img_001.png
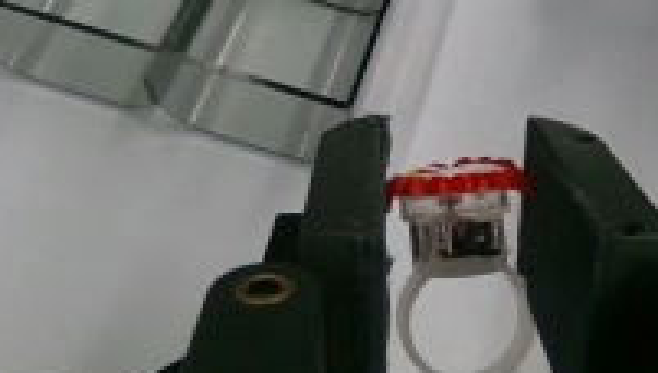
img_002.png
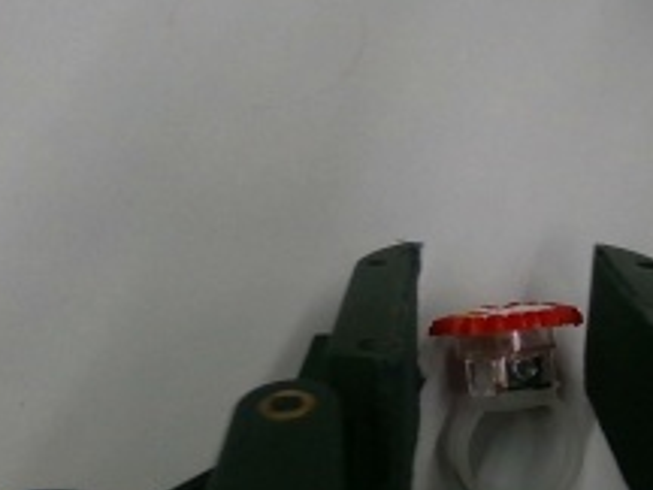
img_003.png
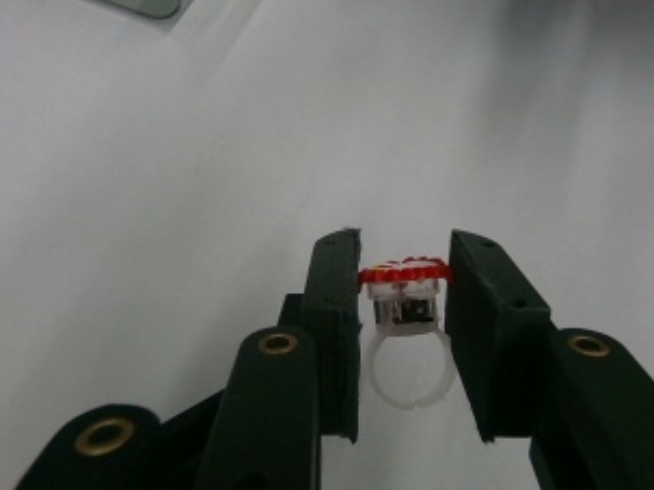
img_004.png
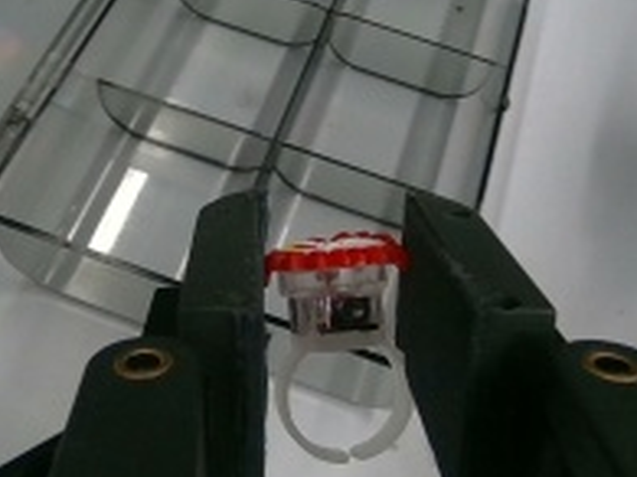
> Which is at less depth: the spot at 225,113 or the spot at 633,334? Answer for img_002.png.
The spot at 633,334.
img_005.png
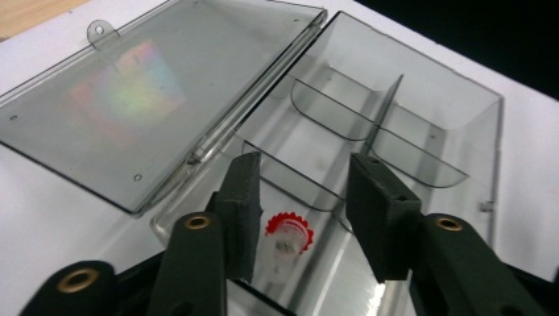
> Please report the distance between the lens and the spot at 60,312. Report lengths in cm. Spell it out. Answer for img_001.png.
Twenty-one centimetres.
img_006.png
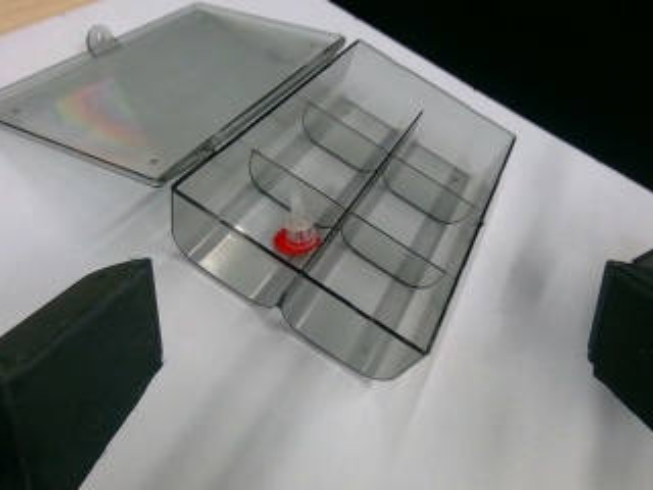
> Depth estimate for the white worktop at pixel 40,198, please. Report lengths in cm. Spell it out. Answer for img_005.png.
Fourteen centimetres.
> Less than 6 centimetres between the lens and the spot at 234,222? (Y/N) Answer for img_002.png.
N.
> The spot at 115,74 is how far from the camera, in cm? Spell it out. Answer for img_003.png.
Seventeen centimetres.
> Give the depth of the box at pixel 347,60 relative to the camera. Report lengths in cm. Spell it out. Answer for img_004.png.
Twenty-six centimetres.
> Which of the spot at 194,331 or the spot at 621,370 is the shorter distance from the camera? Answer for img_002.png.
The spot at 621,370.
